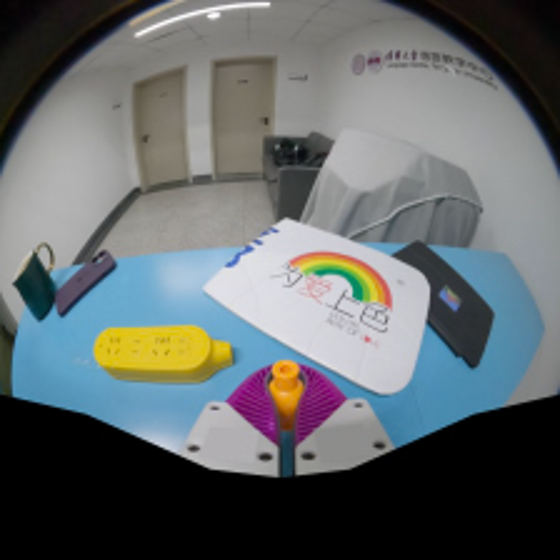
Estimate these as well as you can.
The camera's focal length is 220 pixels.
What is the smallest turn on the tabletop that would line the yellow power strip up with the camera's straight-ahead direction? 78 deg
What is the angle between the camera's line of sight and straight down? 45 deg
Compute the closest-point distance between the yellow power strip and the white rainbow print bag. 4.7 centimetres
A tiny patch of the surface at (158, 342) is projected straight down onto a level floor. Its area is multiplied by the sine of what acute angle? 89 deg
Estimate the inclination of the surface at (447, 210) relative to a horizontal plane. 79 deg
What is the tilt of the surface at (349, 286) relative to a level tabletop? 4 deg
